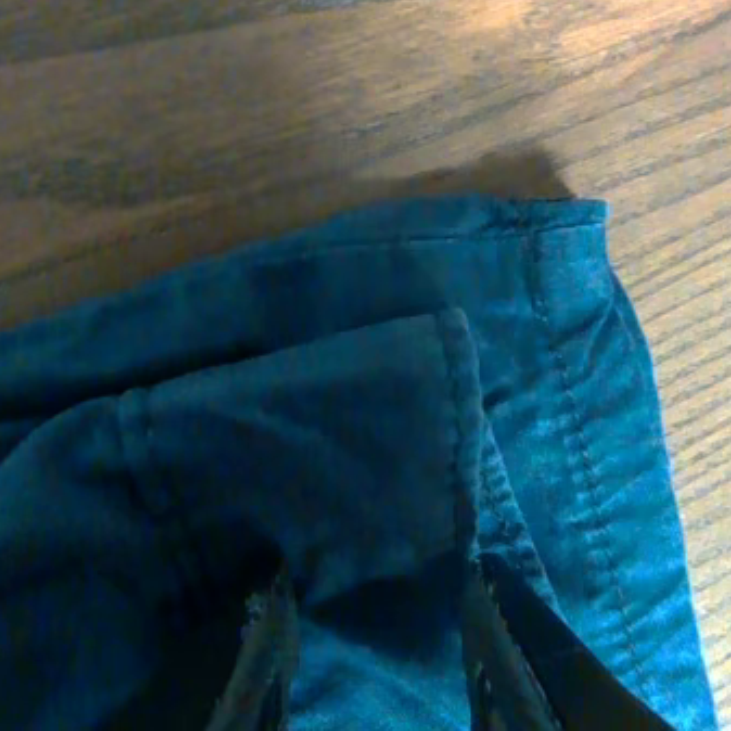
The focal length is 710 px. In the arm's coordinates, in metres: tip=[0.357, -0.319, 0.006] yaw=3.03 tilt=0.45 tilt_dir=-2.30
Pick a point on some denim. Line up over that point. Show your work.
Denim: pixel (224, 439)
Where the gripper would land: (365, 576)
Offset right in the picture ≈ -0.019 m
Offset up in the picture ≈ 0.021 m
Picture right, in the arm's axes = (cos(yaw), sin(yaw)) = (cos(3.03), sin(3.03)) = (-0.994, 0.111)
Picture up, in the arm's axes = (-sin(yaw), cos(yaw)) = (-0.111, -0.994)
Move = offset right × picture right + offset up × picture up = -0.019 × (-0.994, 0.111) + 0.021 × (-0.111, -0.994) = (0.017, -0.023) m
Goal = tip + move = (0.357, -0.319) + (0.017, -0.023) = (0.374, -0.342) m
Length of the move = √(0.017² + (-0.023)²) = 0.029 m
Already lined up (within 0.02 m)? 0.029 ≥ 0.02, so no
